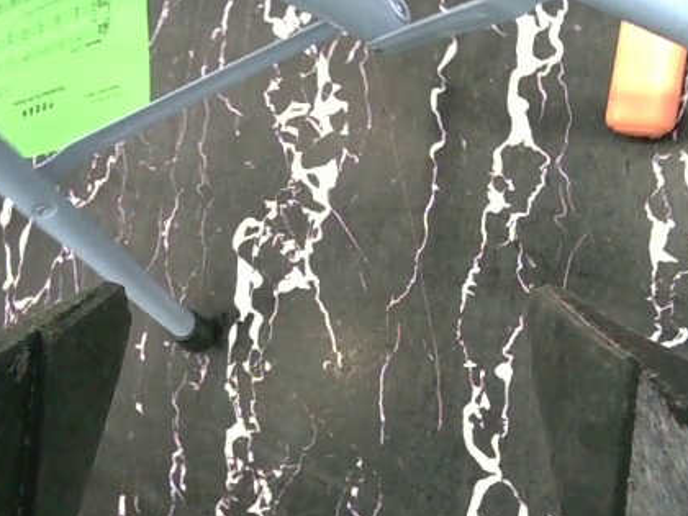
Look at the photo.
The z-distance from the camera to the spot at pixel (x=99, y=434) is 13.9 centimetres.
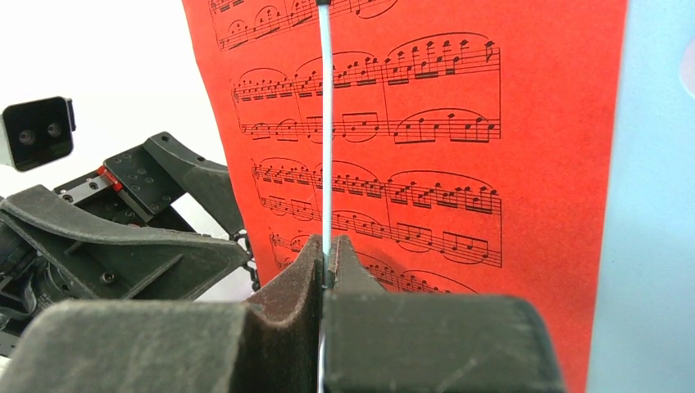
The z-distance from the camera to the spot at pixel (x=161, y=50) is 60.6 centimetres.
